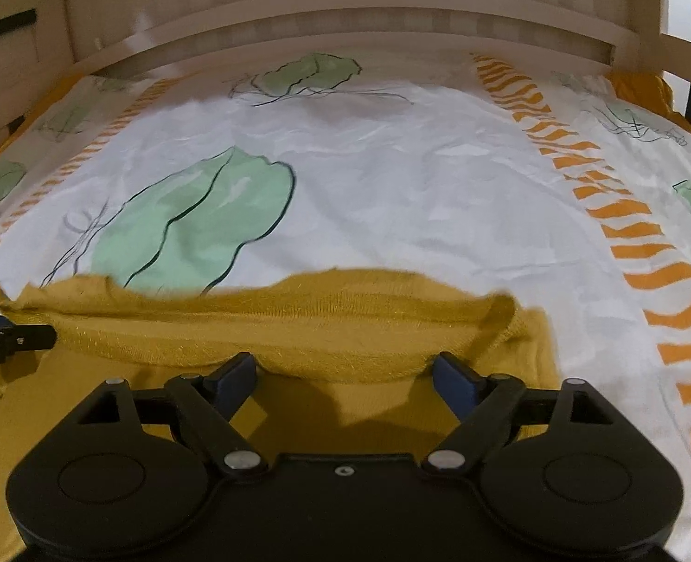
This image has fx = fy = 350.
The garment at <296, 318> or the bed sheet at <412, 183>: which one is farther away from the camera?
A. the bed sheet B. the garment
A
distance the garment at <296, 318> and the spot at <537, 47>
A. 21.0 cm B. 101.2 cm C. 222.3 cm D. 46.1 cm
B
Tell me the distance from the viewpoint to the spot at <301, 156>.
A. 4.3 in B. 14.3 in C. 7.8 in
B
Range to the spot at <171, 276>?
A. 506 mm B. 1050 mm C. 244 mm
C
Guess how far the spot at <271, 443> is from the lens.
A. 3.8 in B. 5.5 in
B
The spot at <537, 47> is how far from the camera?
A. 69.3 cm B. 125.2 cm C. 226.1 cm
A
